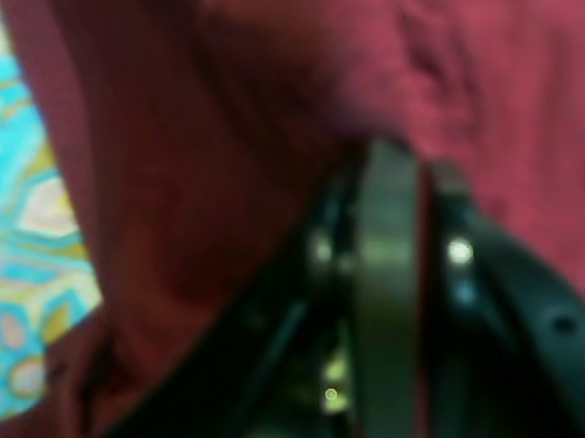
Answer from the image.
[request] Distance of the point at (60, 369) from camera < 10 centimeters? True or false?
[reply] False
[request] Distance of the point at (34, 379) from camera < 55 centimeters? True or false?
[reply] True
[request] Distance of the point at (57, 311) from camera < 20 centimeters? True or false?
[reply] False
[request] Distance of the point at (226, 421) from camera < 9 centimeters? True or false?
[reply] True
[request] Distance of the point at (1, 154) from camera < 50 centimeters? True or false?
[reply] True
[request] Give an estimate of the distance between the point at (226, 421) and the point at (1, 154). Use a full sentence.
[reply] The Euclidean distance from the point at (226, 421) to the point at (1, 154) measures 28.6 centimeters.
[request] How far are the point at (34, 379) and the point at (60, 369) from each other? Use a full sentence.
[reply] The point at (34, 379) and the point at (60, 369) are 1.9 centimeters apart.
